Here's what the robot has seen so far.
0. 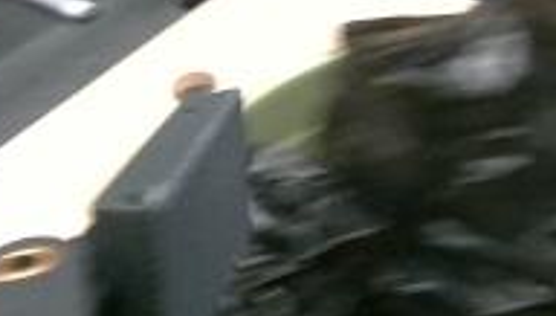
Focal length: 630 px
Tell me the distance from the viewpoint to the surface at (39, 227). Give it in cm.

48.4 centimeters

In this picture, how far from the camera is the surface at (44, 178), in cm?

52.1 centimeters

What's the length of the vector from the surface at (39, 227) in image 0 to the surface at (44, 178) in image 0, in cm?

5.0 centimeters

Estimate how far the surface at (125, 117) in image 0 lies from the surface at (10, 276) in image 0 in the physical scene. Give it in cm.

50.0 centimeters

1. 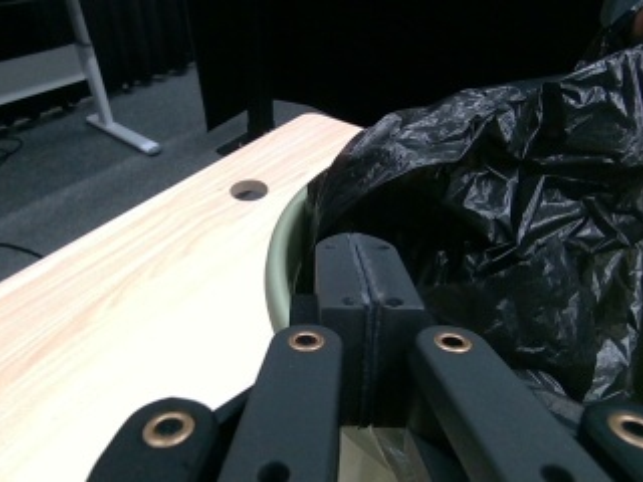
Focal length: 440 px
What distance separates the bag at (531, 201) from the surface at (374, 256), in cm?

8.9 centimeters

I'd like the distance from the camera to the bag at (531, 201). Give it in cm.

16.3 centimeters

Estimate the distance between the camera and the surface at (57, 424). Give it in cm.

32.3 centimeters

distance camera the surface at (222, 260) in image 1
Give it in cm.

46.6 centimeters

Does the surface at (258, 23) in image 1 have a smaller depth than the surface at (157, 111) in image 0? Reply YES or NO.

NO

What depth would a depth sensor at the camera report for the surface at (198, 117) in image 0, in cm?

9.2 centimeters

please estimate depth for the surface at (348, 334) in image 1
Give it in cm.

8.1 centimeters

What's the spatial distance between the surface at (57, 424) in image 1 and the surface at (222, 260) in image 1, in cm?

20.8 centimeters

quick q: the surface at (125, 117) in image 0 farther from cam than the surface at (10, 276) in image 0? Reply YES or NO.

YES

